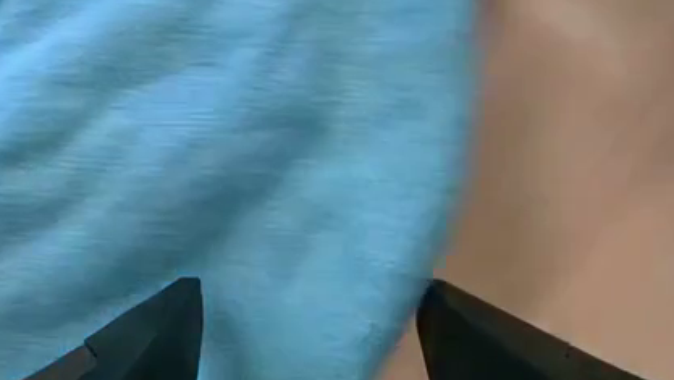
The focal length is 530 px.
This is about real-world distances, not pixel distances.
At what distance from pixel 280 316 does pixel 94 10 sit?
8.9 centimetres

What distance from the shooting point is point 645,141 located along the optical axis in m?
0.15

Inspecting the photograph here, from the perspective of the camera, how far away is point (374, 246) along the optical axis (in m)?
0.12

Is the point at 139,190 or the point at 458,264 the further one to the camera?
the point at 458,264

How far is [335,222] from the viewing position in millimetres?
127

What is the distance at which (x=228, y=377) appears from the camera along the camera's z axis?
0.13 m

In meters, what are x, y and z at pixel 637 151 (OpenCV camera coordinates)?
(0.080, -0.010, 0.153)

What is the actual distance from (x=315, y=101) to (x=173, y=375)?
0.236 ft

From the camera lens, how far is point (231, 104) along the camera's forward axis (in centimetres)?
12.2

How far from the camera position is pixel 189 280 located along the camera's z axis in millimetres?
97

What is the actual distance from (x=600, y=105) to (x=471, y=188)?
40 mm

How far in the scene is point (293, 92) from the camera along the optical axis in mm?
124

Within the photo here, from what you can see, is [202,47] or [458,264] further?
[458,264]

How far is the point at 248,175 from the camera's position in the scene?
12.5 centimetres

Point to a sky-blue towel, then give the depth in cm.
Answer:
(152,130), 12.2 cm

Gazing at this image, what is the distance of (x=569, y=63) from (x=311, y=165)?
76 mm

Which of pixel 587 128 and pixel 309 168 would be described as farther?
pixel 587 128

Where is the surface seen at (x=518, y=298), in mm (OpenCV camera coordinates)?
(51, 31, 156)
